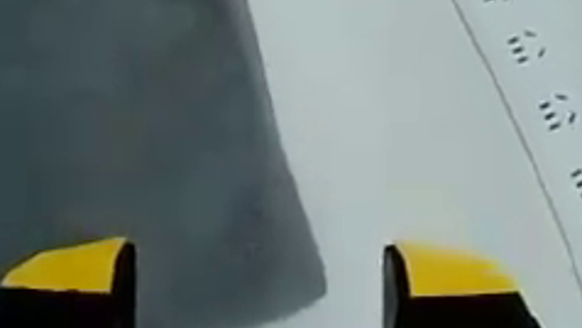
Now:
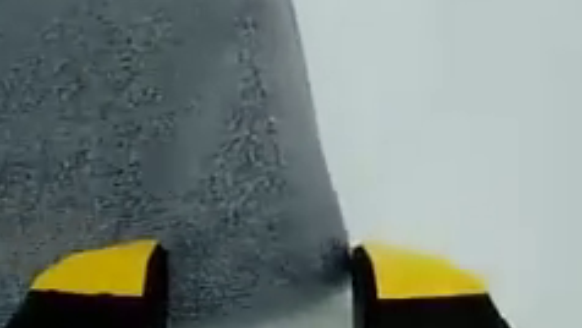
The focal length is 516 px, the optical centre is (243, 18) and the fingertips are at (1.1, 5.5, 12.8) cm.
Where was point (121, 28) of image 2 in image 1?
[130, 139]
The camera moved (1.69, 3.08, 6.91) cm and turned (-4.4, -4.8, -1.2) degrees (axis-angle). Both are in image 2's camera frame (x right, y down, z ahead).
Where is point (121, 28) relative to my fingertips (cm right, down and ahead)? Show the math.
Same point in image 1: (130, 139)
Lens distortion: small
Corrected for the turn = (130, 139) rotated by (4.4, 4.8, 1.2) degrees = (174, 95)
Disparity in y = 95 - 28 = 67 px
Pixels from centre = 95 - 18 = 77 px
Depth = (focal length × move down - pixels from centre × move ahead) / disparity = (516 × 3.08 - 77 × 6.91) / 67 = (1589.28 - 532.07) / 67 = 1057.21 / 67 = 15.8 cm
Right of the camera = (x - centre x) × depth / focal length = (121 - 243) × 15.8 / 516 = -3.7 cm
Down from the camera = (y - centre y) × depth / focal length = (28 - 18) × 15.8 / 516 = 0.3 cm
From the fingertips = (right, down, depth) - fingertips = (-3.7, 0.3, 15.8) - (1.1, 5.5, 12.8) = (-4.8, -5.2, 3.0) cm
Between the fingers? no
